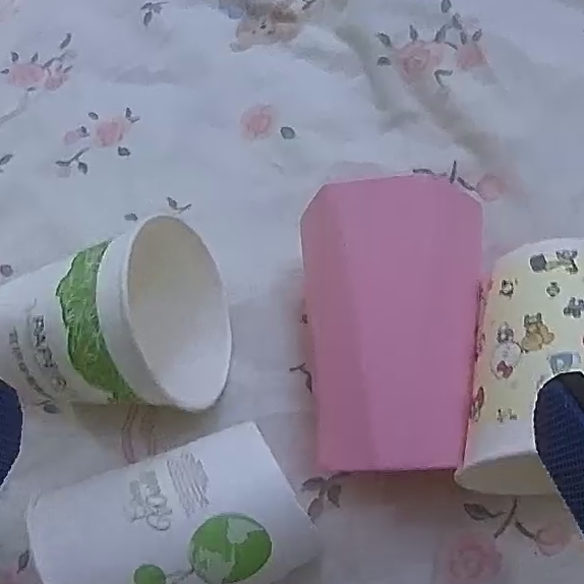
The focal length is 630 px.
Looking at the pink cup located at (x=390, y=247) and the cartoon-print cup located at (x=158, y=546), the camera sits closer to the cartoon-print cup.
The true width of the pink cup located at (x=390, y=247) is 2.2 inches.
